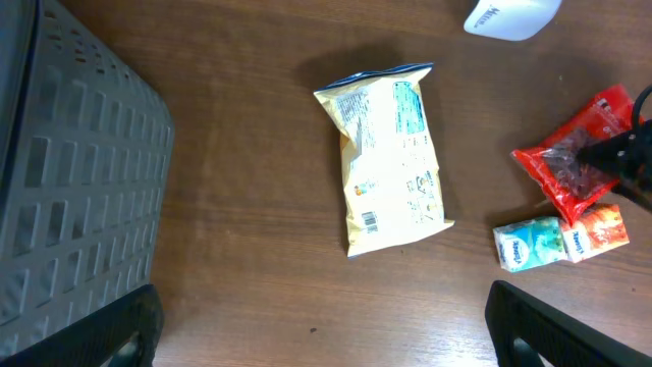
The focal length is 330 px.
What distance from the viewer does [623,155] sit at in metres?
0.34

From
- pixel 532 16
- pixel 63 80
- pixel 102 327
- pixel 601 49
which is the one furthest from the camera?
pixel 601 49

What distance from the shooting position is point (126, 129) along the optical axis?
0.895 ft

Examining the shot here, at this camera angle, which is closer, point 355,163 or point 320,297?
point 355,163

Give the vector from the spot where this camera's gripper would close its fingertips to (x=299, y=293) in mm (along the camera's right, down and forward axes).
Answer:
(-36, 103, 322)

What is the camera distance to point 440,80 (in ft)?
1.39

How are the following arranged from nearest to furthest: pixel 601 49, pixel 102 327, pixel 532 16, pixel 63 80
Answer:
pixel 102 327 < pixel 63 80 < pixel 532 16 < pixel 601 49

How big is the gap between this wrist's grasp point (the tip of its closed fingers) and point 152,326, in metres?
0.05

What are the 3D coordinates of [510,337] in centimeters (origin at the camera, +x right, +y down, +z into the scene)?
(4.6, 3.9, 8.3)

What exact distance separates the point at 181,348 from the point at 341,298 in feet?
0.69

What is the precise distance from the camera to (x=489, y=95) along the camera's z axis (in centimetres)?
42.5

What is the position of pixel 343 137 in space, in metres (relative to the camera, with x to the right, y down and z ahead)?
(0.018, -0.055, 0.384)

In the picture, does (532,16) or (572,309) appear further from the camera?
(572,309)

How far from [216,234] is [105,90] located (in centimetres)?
22.4

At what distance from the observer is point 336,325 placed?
0.42m

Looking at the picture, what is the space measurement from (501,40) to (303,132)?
284 millimetres

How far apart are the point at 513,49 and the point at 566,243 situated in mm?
254

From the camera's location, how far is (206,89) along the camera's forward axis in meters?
0.41

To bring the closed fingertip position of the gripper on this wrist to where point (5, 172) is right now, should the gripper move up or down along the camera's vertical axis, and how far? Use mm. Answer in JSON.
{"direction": "up", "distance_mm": 39}

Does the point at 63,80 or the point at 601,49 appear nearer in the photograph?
the point at 63,80

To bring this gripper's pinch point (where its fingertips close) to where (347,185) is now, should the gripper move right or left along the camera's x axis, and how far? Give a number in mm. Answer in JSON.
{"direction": "right", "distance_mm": 24}

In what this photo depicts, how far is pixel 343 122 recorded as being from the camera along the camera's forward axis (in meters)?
0.37

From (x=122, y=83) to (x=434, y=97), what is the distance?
34.2cm

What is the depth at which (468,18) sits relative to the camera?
0.40 meters

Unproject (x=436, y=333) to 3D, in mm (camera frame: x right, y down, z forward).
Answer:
(140, 193, 425)

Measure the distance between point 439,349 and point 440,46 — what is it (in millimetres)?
390

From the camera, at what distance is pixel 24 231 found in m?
0.17
